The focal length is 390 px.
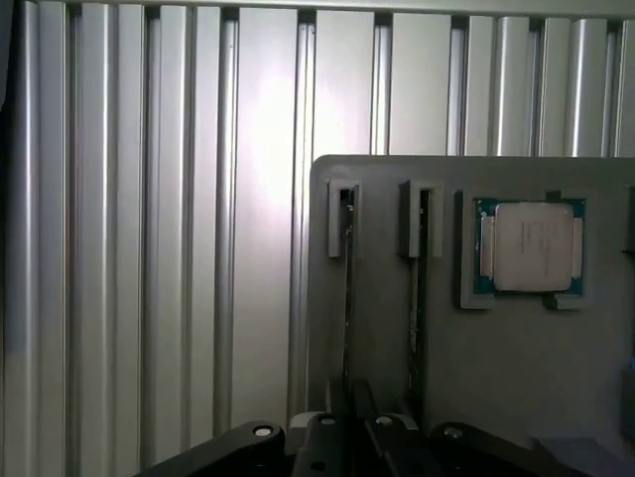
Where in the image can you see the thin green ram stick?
(347,299)

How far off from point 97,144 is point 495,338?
0.229m

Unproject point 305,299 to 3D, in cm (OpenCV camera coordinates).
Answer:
(-0.6, 3.0, 20.8)

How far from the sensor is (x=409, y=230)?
180 mm

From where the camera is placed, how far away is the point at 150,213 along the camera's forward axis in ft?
0.671

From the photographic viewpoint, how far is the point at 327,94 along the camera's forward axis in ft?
0.663

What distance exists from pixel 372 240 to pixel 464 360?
78 millimetres

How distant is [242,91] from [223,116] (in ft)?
0.053

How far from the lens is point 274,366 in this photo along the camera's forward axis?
0.207 meters

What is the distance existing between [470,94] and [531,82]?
0.109 ft

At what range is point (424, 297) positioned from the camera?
19.7 centimetres

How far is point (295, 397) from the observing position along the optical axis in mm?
209

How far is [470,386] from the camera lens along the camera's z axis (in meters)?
0.201

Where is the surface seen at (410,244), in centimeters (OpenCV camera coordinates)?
(4.3, 0.1, 17.8)

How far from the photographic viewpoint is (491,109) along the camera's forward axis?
0.667ft
